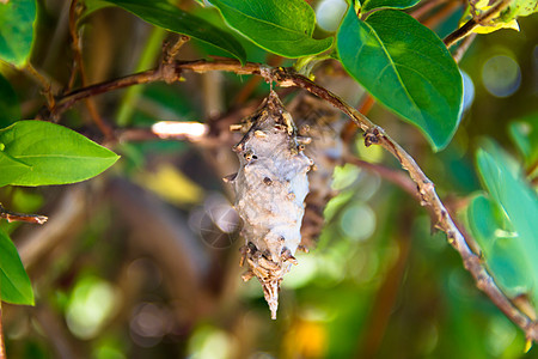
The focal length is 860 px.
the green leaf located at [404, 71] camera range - 8.1 inches
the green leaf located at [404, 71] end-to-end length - 1.5 inches
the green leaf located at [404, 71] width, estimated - 0.8 inches
